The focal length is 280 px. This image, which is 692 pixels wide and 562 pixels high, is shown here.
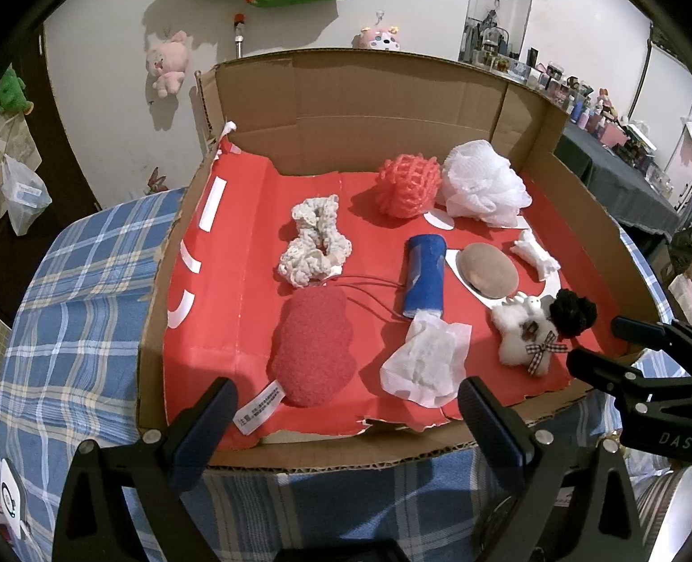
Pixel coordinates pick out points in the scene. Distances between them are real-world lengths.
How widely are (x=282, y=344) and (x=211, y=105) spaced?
209 mm

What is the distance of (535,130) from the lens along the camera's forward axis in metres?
0.237

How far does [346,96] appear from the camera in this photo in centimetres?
21.4

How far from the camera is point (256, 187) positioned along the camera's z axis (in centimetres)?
22.6

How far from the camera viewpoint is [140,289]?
0.188 m

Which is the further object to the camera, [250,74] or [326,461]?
[250,74]

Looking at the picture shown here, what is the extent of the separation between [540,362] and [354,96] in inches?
10.61

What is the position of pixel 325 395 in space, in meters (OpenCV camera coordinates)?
(-0.011, 0.058, 0.131)

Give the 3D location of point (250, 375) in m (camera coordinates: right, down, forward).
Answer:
(-0.056, 0.055, 0.147)

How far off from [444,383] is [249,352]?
11.7 cm

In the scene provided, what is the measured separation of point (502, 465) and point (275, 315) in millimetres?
157

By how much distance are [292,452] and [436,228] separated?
21.3cm

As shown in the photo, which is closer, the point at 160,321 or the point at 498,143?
the point at 160,321

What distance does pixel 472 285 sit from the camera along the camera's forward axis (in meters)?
0.201

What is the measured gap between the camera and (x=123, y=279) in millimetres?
195

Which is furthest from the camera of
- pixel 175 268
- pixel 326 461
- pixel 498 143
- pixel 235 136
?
pixel 498 143

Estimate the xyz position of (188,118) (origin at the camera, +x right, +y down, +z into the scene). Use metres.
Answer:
(-0.642, -0.682, 0.846)

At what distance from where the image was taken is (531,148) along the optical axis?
0.851 feet

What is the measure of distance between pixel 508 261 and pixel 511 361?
0.092 meters

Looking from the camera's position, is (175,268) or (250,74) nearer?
(175,268)

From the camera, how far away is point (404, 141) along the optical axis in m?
0.259

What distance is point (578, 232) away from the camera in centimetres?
21.3

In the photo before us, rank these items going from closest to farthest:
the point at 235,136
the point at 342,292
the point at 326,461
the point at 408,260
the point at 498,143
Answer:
1. the point at 326,461
2. the point at 342,292
3. the point at 408,260
4. the point at 235,136
5. the point at 498,143
